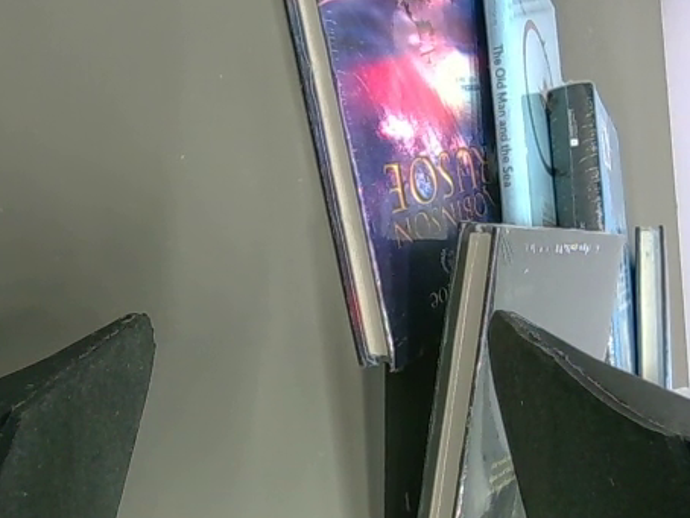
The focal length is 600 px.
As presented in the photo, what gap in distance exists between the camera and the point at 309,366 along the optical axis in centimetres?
22.3

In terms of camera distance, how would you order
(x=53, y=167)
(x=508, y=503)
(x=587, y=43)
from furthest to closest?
1. (x=587, y=43)
2. (x=508, y=503)
3. (x=53, y=167)

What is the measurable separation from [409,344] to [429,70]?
4.86 inches

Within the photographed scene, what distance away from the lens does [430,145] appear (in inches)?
10.52

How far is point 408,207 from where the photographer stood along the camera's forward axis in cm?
25.1

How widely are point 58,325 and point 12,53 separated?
7.2cm

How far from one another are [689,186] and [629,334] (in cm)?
46.2

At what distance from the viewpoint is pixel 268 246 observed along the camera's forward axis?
212mm

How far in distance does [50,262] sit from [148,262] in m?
0.03

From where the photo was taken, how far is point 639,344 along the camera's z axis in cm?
44.4

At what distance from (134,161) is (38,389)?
9.6cm

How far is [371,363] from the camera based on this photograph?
0.811 ft

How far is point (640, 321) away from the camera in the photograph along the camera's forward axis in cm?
44.8

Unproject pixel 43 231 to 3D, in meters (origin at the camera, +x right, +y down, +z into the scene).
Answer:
(-0.079, -0.007, 0.151)

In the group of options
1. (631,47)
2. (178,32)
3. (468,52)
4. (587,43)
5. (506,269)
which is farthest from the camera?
(631,47)

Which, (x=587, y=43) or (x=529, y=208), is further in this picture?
(x=587, y=43)

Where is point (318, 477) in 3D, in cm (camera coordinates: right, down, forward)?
(-1.0, 8.2, 22.3)

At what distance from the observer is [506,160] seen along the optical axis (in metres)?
0.30

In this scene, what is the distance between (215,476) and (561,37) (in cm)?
42.1

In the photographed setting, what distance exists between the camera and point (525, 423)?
4.88 inches

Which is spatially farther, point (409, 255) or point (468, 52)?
point (468, 52)

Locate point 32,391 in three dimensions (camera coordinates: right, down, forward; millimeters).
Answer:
(-50, 21, 92)

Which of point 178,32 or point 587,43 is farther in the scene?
point 587,43
